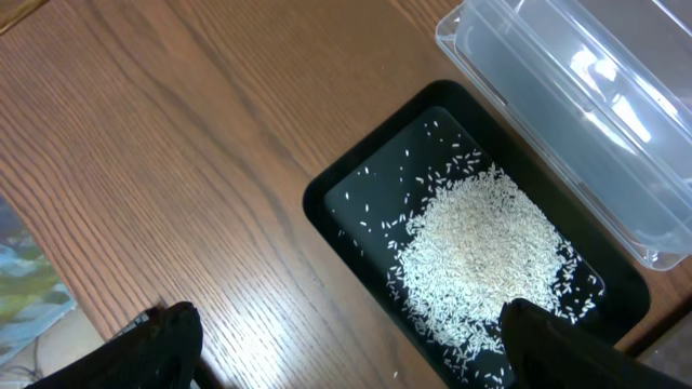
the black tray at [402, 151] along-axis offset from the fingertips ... 26.5 centimetres
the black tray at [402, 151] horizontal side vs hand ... right
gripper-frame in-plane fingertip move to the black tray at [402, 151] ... 5.4 centimetres to the right / 4.4 centimetres down
